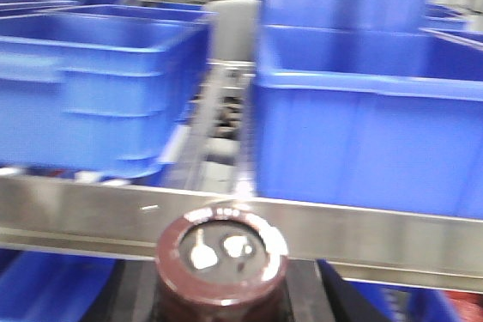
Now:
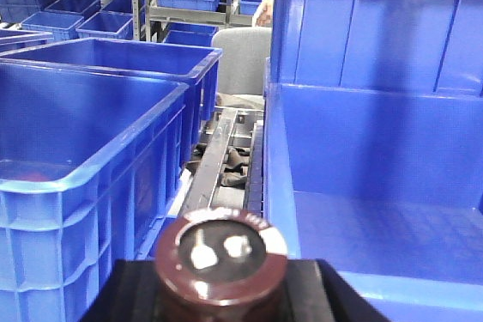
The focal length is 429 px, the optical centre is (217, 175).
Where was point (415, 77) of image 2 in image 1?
[363, 19]
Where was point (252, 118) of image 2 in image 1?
[243, 72]
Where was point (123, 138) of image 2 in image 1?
[165, 42]
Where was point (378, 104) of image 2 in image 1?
[337, 39]
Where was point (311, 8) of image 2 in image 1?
out of view
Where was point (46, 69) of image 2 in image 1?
[86, 17]
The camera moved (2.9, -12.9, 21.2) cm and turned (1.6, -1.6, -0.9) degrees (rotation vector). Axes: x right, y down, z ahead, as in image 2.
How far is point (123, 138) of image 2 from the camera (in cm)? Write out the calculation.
Match in image 1: (165, 42)
Lens distortion: small
Without the rotation = (165, 42) rotated by (-1.6, 1.6, 0.9) degrees = (179, 55)
Shift in y = 55 - 138 = -83 px
Pixels from centre = 55 - 175 = -120 px
Depth = (focal length * move down - pixels from centre * move ahead) / shift = (429 * (-12.9) - (-120) * 21.2) / (-83) = (-5534.1 - (-2544)) / (-83) = -2990.1 / (-83) = 36.0 cm
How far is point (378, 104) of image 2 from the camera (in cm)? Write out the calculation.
Match in image 1: (337, 39)
Lens distortion: small
Without the rotation = (337, 39) rotated by (-1.6, 1.6, 0.9) degrees = (351, 53)
Shift in y = 53 - 104 = -51 px
Pixels from centre = 53 - 175 = -122 px
Depth = (focal length * move down - pixels from centre * move ahead) / shift = (429 * (-12.9) - (-122) * 21.2) / (-51) = (-5534.1 - (-2586.4)) / (-51) = -2947.7 / (-51) = 57.8 cm
